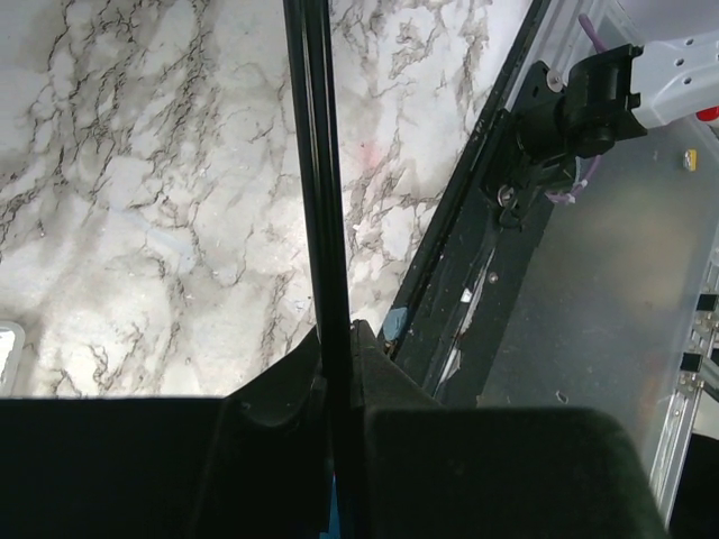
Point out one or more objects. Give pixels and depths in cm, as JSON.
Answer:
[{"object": "shaft", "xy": [317, 170], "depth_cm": 8.5}]

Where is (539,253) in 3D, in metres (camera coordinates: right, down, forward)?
(0.222, -0.027, 0.550)

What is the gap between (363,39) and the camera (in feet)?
1.43

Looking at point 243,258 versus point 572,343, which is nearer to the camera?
point 243,258

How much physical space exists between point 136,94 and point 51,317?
0.18 meters

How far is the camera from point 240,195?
0.38m

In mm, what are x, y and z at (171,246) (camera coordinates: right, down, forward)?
(-152, -23, 350)

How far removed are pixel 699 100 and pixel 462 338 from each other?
0.30 meters

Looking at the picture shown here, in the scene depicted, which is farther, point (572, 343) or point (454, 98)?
point (572, 343)

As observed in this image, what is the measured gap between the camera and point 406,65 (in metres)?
0.46

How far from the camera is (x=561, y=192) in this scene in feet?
1.86

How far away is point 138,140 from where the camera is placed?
0.34 m

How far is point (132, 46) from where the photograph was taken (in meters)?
0.34

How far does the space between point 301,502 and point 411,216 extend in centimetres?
41.4

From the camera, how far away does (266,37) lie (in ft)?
1.28

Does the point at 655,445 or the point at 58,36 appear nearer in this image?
the point at 58,36

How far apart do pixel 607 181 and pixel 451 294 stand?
1.055 feet

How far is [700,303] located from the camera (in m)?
0.73
